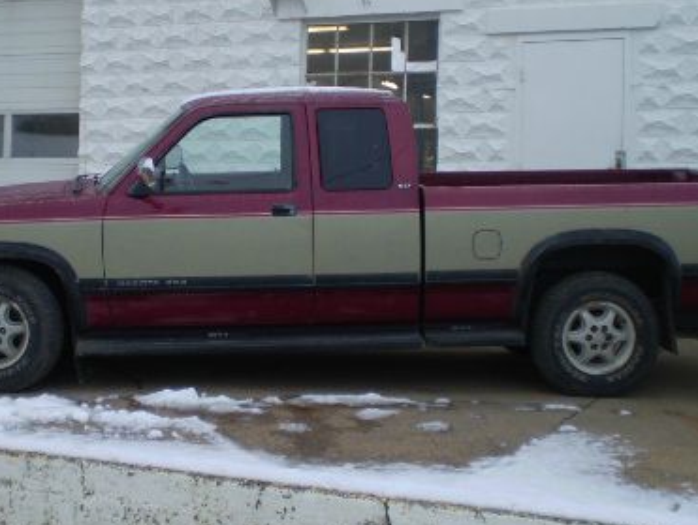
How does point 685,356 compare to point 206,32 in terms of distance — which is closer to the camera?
point 685,356

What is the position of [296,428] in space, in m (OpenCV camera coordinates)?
(-0.27, 0.84, 5.22)

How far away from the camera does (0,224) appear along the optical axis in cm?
575

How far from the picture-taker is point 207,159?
5979 millimetres

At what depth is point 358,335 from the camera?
19.7 feet

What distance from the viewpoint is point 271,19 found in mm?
9727

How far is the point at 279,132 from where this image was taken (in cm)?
602

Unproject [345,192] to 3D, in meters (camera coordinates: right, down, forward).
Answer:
(-0.02, -0.40, 5.95)

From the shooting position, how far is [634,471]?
455cm

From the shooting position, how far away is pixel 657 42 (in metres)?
8.89

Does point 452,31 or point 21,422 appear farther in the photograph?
point 452,31

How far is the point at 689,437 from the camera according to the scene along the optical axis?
5229 mm

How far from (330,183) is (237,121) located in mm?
670

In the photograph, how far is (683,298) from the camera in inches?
239

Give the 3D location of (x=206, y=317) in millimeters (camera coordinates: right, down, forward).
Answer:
(-830, 317, 5906)

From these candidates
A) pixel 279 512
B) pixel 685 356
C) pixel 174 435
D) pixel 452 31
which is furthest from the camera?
pixel 452 31

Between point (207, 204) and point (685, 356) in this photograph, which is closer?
point (207, 204)

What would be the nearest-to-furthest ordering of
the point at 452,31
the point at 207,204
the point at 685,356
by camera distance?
the point at 207,204 < the point at 685,356 < the point at 452,31

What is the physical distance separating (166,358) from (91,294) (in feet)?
4.71

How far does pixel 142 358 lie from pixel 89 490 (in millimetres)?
2881

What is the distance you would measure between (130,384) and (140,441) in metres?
1.50

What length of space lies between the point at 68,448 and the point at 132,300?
152cm

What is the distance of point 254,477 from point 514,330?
8.04 feet
